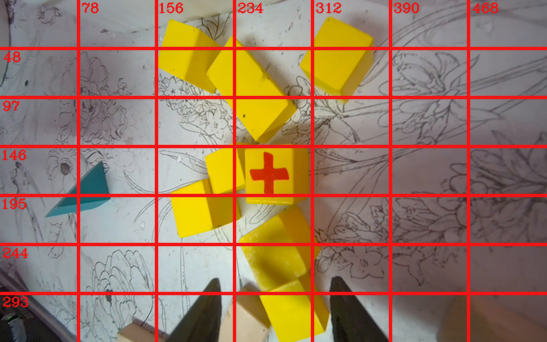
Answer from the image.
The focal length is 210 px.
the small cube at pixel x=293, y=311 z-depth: 4.7 inches
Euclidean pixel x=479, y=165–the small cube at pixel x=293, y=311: 4.6 inches
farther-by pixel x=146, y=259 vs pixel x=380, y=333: 5.2 inches
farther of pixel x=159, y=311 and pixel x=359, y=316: pixel x=159, y=311
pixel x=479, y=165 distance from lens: 3.8 inches
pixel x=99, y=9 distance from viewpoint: 5.9 inches
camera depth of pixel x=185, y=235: 5.3 inches
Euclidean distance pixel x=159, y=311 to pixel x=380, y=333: 7.9 inches
